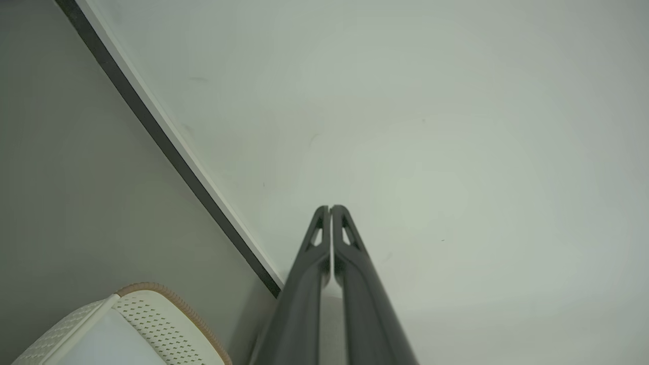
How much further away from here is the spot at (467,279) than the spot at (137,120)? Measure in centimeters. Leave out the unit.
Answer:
19.8
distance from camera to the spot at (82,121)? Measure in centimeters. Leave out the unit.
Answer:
45.7
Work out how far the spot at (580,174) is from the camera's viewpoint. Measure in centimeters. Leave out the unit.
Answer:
55.0
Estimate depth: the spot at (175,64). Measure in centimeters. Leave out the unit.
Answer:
50.8
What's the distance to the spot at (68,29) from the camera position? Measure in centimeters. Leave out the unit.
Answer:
46.0
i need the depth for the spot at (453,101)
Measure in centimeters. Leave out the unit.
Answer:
49.9
